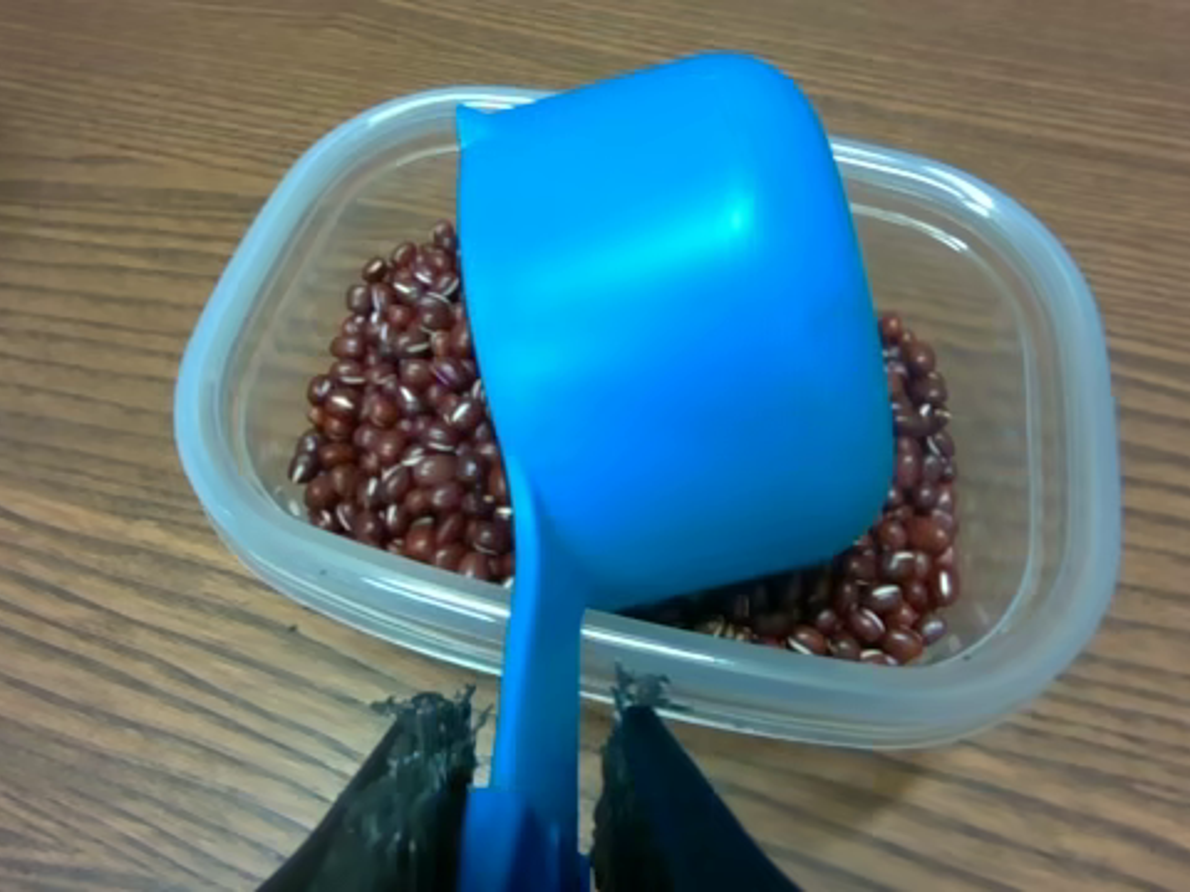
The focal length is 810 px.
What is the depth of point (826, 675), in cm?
11.3
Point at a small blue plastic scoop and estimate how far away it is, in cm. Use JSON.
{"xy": [673, 313], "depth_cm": 10.0}
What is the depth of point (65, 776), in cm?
17.8
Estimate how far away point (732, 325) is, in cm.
9.9
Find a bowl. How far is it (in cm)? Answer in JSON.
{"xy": [970, 268], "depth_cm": 15.9}
